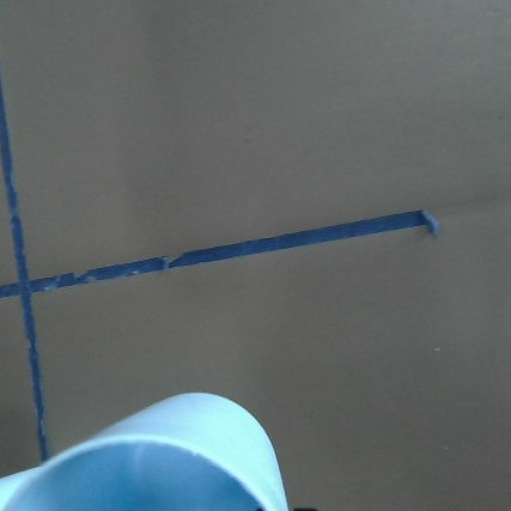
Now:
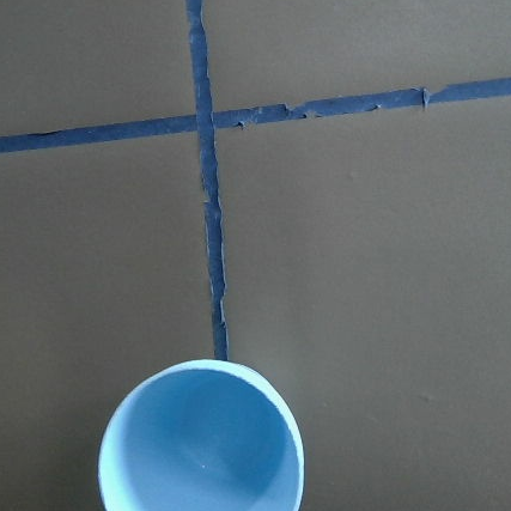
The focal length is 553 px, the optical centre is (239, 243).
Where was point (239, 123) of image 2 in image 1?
[45, 289]
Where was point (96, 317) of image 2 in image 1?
out of view
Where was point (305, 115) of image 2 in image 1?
[87, 281]
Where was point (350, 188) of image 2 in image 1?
[119, 336]
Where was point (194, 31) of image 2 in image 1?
[13, 220]
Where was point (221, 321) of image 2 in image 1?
[42, 434]
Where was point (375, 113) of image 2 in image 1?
[133, 277]
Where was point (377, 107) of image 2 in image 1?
[134, 272]
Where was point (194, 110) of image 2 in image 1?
[17, 279]
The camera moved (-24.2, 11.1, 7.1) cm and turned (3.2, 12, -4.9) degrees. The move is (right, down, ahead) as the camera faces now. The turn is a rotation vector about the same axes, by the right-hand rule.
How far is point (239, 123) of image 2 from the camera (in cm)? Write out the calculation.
Match in image 1: (45, 289)
Lens distortion: small
Corrected for the turn = (45, 289) rotated by (-3.2, -12, 4.9) degrees = (-104, 303)
Shift in x = -104 - 239 = -343 px
Pixels from centre = -104 - 239 = -343 px
Depth = (focal length * move right - pixels from centre * move ahead) / shift = (553 * (-24.2) - (-343) * 7.1) / (-343) = (-13382.6 - (-2435.3)) / (-343) = -10947.3 / (-343) = 31.9 cm
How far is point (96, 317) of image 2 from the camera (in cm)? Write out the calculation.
Match in image 1: out of view, so can't triangulate
Depth ≈ 31.7 cm
